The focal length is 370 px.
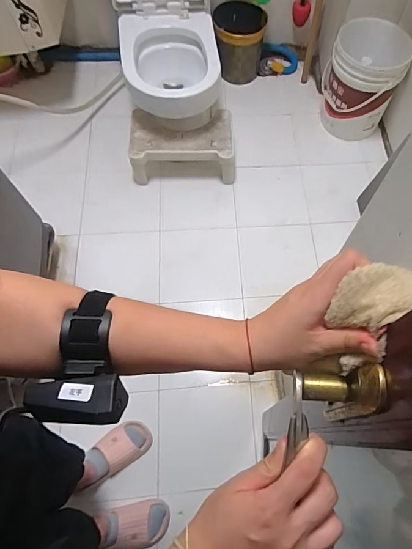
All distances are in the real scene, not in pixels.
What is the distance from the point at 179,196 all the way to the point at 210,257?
11.48 inches

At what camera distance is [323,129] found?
1.761 meters

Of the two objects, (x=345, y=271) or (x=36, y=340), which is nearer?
(x=345, y=271)

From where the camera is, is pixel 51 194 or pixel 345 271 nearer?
pixel 345 271

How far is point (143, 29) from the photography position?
1487 millimetres

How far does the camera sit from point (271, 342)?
0.295m

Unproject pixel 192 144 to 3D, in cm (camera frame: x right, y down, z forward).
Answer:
(-4.3, -50.1, 146.7)

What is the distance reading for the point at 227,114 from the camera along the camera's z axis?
159.1cm

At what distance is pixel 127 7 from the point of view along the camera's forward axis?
1.442 m

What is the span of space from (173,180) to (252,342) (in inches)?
55.80

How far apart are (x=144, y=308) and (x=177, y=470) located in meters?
1.047

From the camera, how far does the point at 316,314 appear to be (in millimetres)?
284

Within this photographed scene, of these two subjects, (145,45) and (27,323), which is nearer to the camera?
(27,323)

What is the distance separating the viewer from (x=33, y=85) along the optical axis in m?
2.064

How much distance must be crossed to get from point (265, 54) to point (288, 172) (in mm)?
756

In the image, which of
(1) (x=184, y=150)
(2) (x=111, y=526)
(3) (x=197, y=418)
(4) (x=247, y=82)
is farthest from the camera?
(4) (x=247, y=82)

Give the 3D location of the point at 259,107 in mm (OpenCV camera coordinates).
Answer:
(272, -813, 1811)

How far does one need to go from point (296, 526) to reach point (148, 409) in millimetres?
1090

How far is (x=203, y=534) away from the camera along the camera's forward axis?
27.8 centimetres

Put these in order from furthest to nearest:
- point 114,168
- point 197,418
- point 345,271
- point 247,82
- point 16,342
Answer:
point 247,82, point 114,168, point 197,418, point 16,342, point 345,271

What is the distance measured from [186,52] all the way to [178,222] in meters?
0.657

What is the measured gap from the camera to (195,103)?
1346 millimetres

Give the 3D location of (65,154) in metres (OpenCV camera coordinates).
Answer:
(-0.602, -0.524, 1.749)
